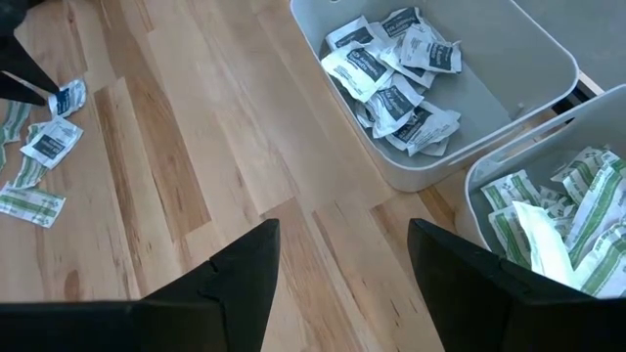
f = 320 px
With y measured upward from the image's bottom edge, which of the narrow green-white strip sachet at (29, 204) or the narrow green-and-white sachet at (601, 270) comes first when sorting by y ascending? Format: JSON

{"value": "the narrow green-and-white sachet"}

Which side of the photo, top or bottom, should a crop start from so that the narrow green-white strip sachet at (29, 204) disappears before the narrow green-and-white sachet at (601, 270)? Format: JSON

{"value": "top"}

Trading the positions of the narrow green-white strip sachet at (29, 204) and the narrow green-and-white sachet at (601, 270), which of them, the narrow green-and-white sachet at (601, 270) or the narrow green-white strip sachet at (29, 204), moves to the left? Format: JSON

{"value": "the narrow green-and-white sachet"}

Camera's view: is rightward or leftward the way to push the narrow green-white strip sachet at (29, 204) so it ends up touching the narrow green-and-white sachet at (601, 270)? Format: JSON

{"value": "rightward"}

